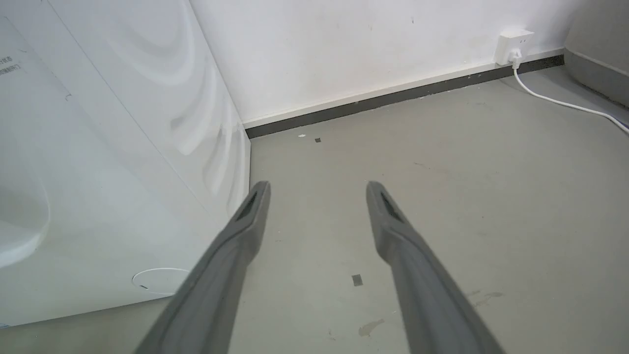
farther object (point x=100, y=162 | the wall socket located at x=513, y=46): the wall socket located at x=513, y=46
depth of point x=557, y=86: 28.8in
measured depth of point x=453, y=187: 22.0in
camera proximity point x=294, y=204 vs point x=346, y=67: point x=294, y=204
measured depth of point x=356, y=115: 32.7in
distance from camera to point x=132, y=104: 10.6in
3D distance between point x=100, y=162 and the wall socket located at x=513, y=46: 40.6in
